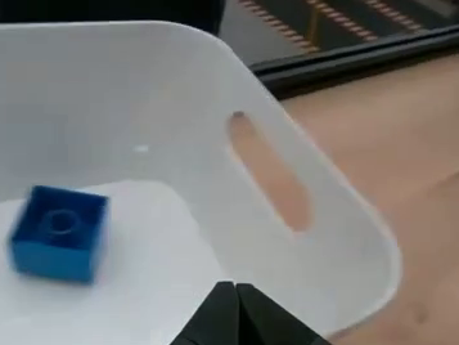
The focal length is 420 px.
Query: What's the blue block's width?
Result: Somewhere near 3.5 centimeters.
